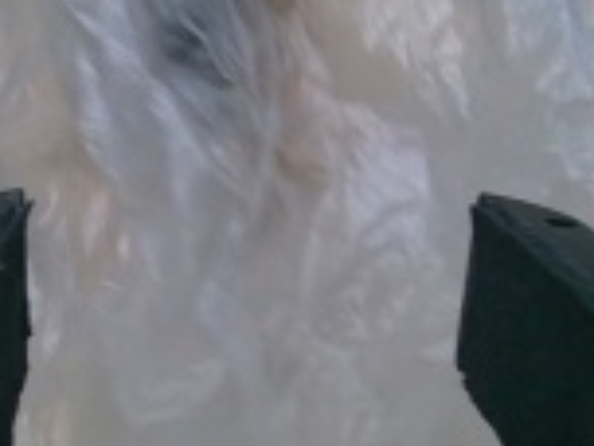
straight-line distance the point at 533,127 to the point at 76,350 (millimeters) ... 147
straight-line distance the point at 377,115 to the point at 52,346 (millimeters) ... 116
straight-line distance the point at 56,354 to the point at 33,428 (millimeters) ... 19
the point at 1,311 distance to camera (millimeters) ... 85
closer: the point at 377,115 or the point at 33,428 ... point at 33,428
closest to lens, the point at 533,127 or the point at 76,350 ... point at 76,350
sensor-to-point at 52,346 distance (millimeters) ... 203
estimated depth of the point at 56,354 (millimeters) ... 202
